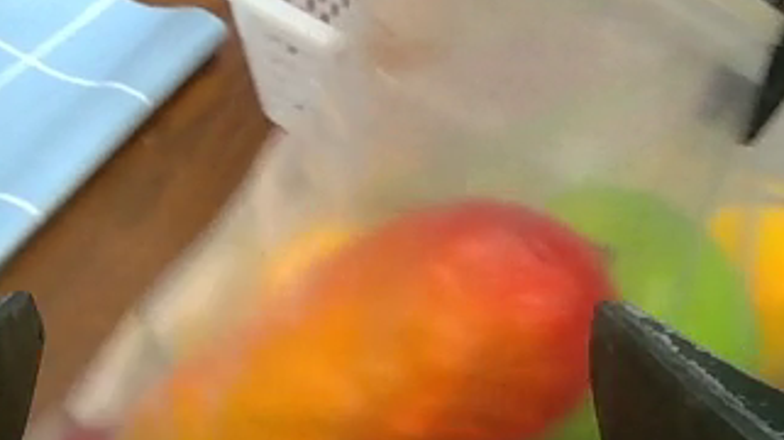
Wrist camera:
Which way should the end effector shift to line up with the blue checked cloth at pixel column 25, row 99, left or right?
Left.

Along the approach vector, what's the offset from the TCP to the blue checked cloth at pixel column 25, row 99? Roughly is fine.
26 centimetres.

